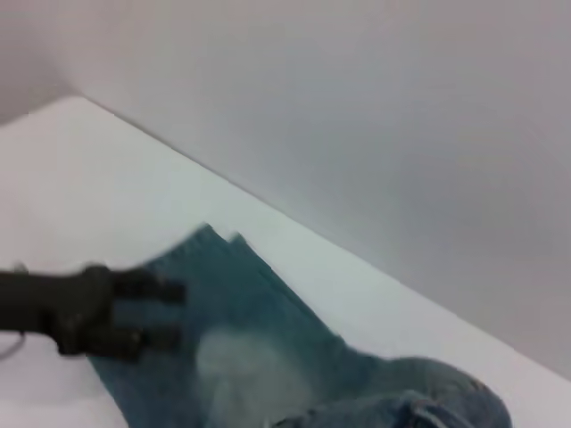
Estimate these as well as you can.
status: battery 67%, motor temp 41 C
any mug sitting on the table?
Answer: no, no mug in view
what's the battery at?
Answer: 67%
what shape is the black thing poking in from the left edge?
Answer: forked, with blunt prongs
Depth estimate for the spot at pixel (60, 160), please. (Unit: cm) Roughly is fine.
Answer: 70
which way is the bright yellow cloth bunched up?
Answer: cloth is dark blue-green, not yellow
